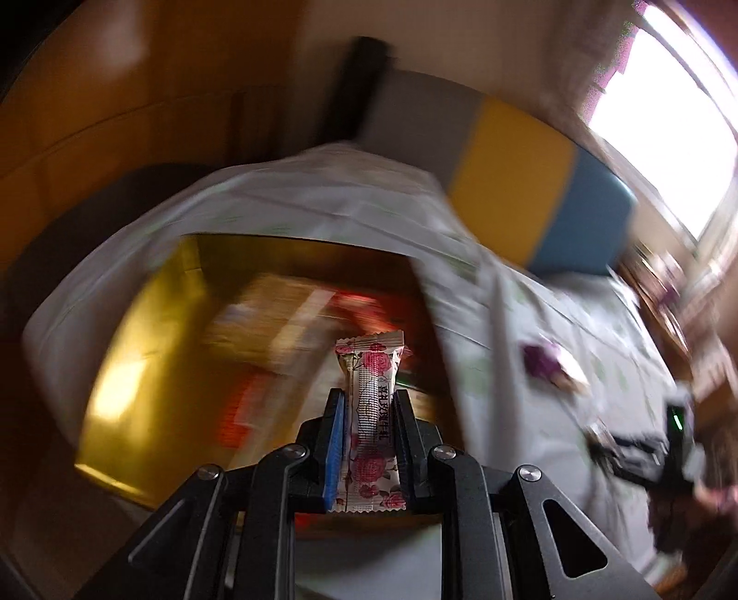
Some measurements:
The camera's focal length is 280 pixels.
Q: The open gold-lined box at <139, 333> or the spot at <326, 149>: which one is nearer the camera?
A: the open gold-lined box at <139, 333>
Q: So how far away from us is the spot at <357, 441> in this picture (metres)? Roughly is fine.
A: 0.10 metres
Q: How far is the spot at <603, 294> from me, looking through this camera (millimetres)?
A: 771 millimetres
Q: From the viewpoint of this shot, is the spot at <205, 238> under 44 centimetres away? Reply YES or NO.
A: YES
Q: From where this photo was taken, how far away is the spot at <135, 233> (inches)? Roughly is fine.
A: 12 inches
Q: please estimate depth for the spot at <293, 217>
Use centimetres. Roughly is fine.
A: 41 centimetres
